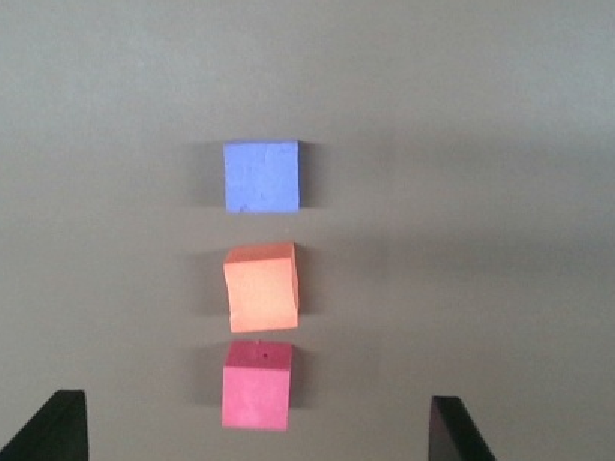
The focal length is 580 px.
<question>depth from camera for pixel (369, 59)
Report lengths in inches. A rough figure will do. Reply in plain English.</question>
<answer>Along the camera's viewing axis, pixel (369, 59) is 21in out.</answer>
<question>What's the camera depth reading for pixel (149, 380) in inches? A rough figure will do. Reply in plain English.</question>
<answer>From where the picture was taken, pixel (149, 380) is about 23in away.</answer>
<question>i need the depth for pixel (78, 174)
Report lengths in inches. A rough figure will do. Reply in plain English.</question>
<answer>Seen from the camera, pixel (78, 174) lies at a depth of 21in.</answer>
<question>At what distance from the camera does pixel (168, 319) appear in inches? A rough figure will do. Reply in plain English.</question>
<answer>In camera coordinates, pixel (168, 319) has a depth of 23in.</answer>
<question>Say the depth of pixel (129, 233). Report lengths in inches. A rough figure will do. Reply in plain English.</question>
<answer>In this image, the depth of pixel (129, 233) is roughly 22in.</answer>
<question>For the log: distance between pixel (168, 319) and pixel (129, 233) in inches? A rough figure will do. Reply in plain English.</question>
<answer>From pixel (168, 319) to pixel (129, 233) it is 4in.</answer>
